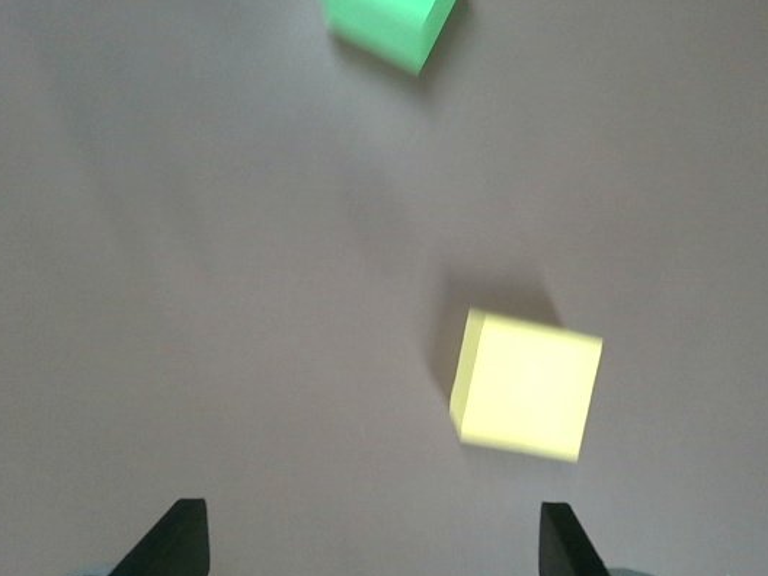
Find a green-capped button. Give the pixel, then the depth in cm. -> I'd need a view that shows the green-capped button, and this one doesn't.
Where in the image do you see the green block, and how far from the camera (in cm)? -> <386, 9>, 28.1 cm
